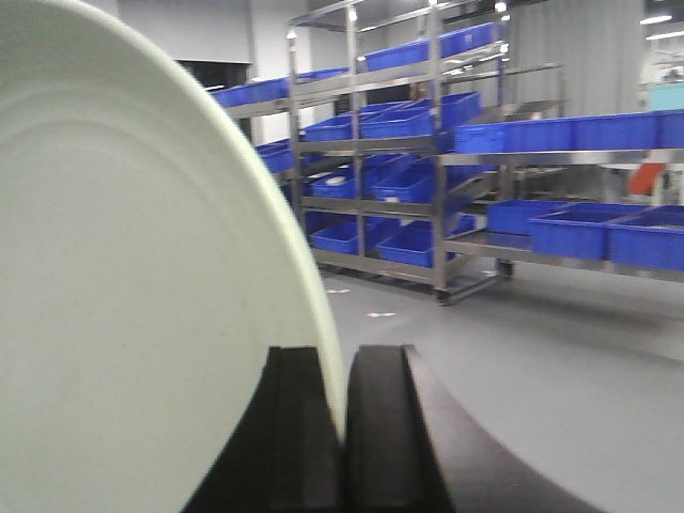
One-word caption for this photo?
Storeroom

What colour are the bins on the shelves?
The bins on the shelves are blue.

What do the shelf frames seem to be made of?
Shiny metal

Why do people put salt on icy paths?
Salt lowers the freezing point of water, so it helps melt the ice and makes paths less slippery.

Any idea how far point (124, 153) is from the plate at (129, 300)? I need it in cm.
4.5 cm

